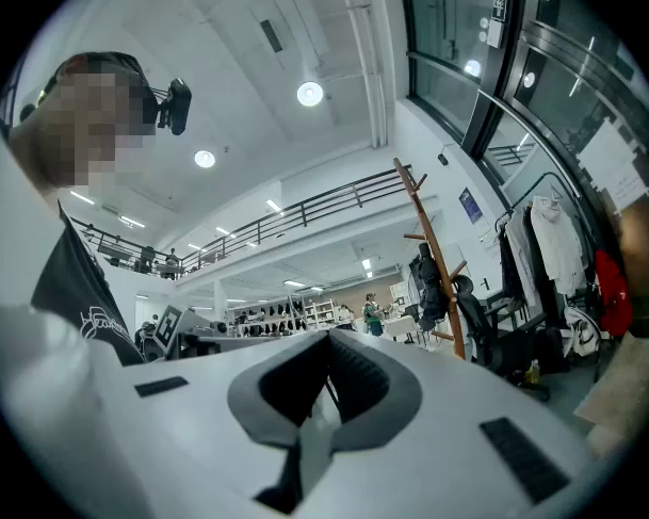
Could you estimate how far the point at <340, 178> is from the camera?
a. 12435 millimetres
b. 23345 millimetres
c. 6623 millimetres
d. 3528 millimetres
d
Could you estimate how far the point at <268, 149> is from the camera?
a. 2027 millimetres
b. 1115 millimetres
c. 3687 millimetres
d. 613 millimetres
c
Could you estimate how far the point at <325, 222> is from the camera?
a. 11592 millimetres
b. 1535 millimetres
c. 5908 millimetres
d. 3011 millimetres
d
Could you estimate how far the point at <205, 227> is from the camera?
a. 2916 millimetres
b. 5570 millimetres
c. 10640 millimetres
b
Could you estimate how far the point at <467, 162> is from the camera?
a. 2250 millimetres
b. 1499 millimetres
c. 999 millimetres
b
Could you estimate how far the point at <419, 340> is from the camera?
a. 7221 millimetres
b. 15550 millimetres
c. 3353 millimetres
c
